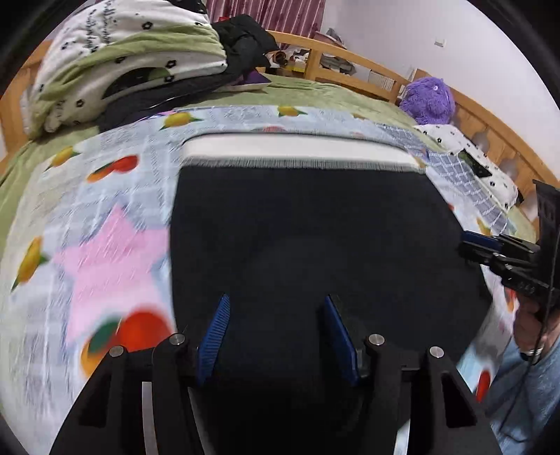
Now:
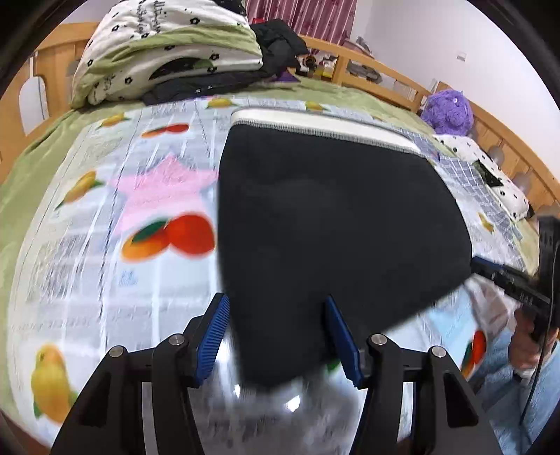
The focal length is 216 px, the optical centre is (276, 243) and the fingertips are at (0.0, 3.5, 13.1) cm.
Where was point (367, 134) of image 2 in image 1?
[359, 155]
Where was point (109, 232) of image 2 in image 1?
[62, 334]
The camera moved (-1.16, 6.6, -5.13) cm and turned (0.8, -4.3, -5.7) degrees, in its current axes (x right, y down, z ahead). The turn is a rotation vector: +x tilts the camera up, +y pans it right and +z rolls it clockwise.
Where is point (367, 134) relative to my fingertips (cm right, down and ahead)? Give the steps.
Match in image 1: (359, 155)
Lens distortion: too large to triangulate
Depth: about 25.6 cm
Right of the camera: about 12.7 cm
Down from the camera: about -15.2 cm
Offset = (right, down, depth) - fingertips = (12.7, -15.2, 25.6) - (0.0, 3.5, 13.1) = (12.7, -18.7, 12.5) cm
Between the fingers? no
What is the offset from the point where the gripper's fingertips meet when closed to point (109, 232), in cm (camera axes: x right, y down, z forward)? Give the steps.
Match in image 1: (62, 334)
Lens distortion: too large to triangulate
Depth: about 15.6 cm
Right of the camera: about -15.4 cm
Down from the camera: about -1.0 cm
Offset = (right, down, depth) - fingertips = (-15.4, -1.0, 15.6) - (0.0, 3.5, 13.1) = (-15.4, -4.5, 2.5) cm
Between the fingers? no
